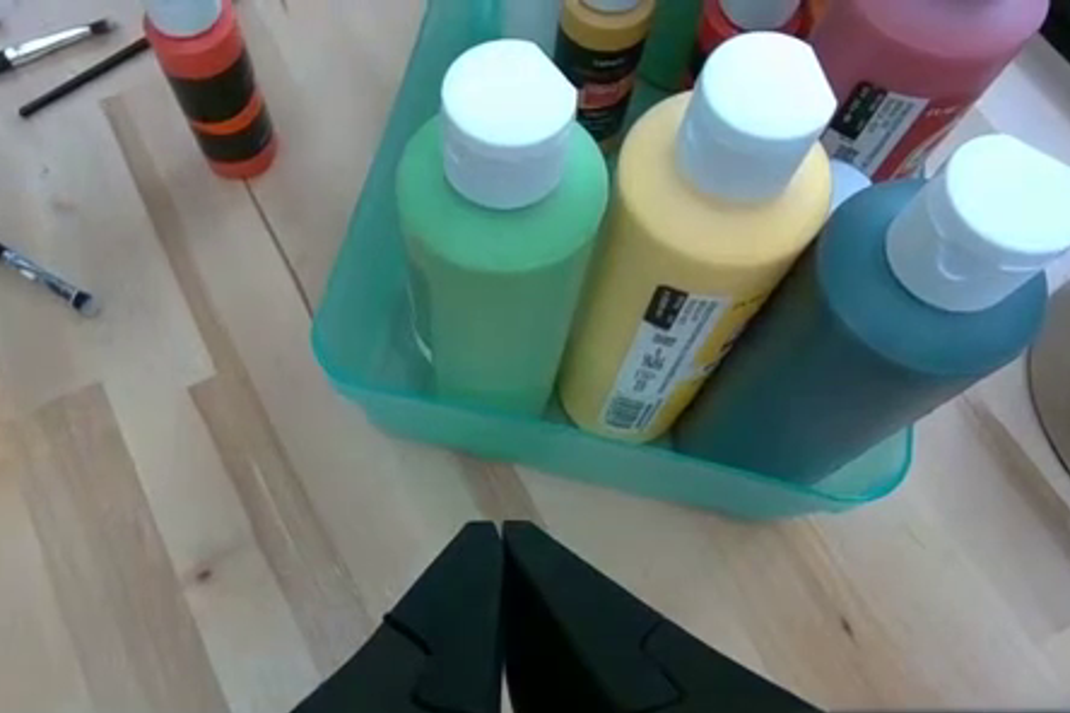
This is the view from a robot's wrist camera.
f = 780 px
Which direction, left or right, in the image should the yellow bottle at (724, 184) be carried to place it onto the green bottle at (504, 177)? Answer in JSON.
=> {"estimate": "left"}
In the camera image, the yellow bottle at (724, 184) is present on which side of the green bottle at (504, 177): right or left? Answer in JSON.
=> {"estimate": "right"}
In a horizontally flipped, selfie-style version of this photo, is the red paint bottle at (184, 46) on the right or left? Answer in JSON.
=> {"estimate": "right"}
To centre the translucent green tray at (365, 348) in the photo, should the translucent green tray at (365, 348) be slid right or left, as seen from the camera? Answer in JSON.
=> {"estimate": "right"}
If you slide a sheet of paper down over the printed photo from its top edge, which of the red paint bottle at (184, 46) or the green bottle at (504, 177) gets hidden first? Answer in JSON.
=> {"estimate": "the red paint bottle"}
